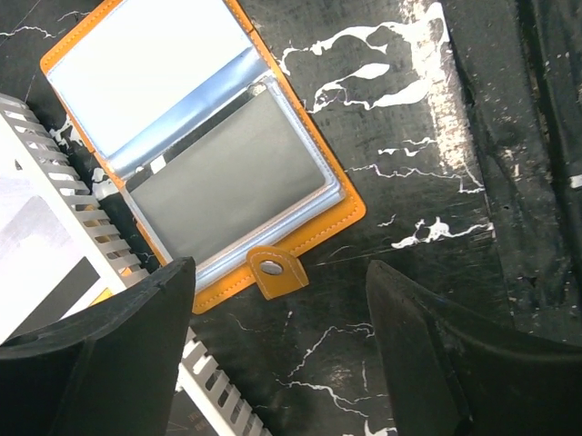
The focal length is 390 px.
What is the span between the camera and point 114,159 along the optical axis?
19.6 cm

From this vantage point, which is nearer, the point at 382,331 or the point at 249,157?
the point at 382,331

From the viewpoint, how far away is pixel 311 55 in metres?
0.184

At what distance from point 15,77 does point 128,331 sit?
0.203 meters

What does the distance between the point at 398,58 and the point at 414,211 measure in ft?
0.227

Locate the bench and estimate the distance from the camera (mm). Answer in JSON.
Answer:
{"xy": [415, 183], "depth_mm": 182}

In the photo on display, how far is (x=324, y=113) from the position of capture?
18.6 cm

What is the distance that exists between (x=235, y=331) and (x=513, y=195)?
0.495 feet

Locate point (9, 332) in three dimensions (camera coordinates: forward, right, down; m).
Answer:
(0.201, -0.148, 0.061)

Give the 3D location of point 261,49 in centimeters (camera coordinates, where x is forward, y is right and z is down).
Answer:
(18.3, -1.4, -7.8)

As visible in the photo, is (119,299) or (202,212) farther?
(202,212)

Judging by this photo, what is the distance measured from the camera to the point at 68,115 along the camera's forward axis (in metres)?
0.201

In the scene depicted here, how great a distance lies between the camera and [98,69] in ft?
0.629

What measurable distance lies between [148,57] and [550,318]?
0.224 m

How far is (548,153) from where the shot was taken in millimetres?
176

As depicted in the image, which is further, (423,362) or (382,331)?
(382,331)

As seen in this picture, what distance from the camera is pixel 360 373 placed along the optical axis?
196 millimetres

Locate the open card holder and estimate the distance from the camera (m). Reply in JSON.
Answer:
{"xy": [205, 153], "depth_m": 0.183}

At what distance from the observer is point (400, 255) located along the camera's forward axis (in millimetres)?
186
